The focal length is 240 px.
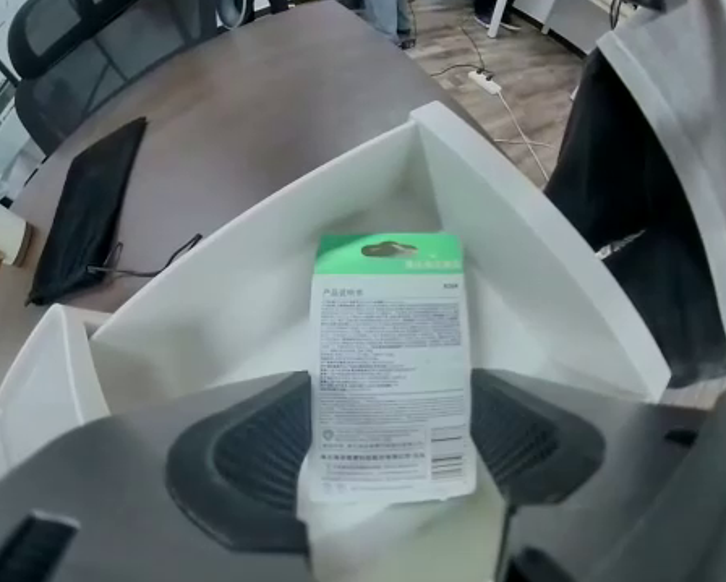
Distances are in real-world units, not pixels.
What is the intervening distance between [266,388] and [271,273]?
0.057m

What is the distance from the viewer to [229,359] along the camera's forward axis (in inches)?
5.03

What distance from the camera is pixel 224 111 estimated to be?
0.616 ft

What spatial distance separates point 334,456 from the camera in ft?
0.344

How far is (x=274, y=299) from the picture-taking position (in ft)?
0.416

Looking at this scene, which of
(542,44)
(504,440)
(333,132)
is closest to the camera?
(504,440)

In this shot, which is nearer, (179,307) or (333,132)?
(179,307)

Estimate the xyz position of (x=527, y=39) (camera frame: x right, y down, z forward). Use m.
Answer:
(1.269, -1.935, 1.038)

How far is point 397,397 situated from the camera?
0.101m

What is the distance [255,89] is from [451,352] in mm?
288

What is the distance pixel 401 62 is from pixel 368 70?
0.039m

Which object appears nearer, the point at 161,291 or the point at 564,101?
the point at 161,291

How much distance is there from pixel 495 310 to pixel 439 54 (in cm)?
172.7

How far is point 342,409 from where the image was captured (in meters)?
0.103

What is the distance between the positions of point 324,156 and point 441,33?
196.7 cm

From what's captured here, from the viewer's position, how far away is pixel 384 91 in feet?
0.581

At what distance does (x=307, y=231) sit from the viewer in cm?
10.9

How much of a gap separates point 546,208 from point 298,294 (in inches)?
4.88

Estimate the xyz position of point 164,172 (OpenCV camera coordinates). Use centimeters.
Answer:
(-18.7, -10.1, 17.9)

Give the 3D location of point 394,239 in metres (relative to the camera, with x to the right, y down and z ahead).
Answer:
(0.015, -0.024, 0.112)

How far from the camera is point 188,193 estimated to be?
17.1cm

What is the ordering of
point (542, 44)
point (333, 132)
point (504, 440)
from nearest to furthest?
1. point (504, 440)
2. point (333, 132)
3. point (542, 44)
